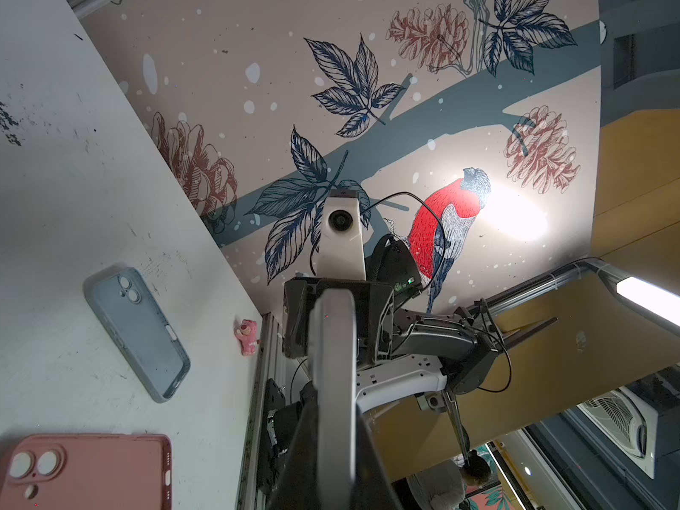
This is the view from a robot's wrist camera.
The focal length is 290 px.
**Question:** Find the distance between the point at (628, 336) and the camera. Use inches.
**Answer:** 44.6in from the camera.

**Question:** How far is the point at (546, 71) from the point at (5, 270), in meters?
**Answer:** Somewhere around 0.924m.

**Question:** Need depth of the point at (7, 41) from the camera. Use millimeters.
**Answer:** I'd estimate 308mm.

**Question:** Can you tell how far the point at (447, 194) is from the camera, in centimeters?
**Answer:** Looks like 72.3cm.

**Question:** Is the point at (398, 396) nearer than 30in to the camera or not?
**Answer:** yep

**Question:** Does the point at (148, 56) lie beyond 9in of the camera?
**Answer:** yep

